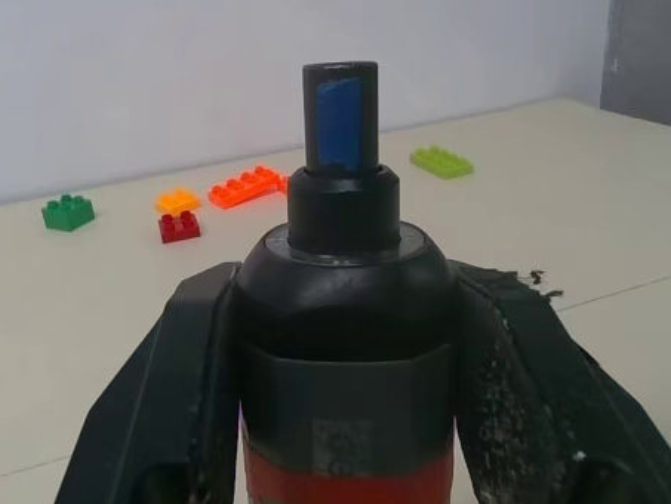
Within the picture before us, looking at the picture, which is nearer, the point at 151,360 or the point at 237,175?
the point at 151,360

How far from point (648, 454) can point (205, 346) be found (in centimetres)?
5.0

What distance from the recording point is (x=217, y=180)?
1.908 ft

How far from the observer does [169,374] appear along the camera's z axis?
0.067 metres

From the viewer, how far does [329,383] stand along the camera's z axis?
0.080 metres

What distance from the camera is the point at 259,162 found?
619 mm

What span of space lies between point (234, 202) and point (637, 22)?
0.565m

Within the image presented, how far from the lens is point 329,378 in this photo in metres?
0.080

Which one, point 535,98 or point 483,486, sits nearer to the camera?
point 483,486

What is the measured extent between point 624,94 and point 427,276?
32.04 inches

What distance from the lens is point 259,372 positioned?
0.275 feet

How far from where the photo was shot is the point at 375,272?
3.18 inches

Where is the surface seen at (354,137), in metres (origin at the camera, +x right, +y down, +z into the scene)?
(0.002, -0.016, 0.081)

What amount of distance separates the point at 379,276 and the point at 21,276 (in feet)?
1.376

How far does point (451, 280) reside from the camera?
0.087 meters

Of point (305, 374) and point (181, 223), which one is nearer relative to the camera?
point (305, 374)

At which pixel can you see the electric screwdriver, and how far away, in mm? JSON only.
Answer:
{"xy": [342, 357], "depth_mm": 80}

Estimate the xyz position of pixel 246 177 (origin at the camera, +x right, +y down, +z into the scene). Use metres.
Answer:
(-0.084, -0.070, 0.541)
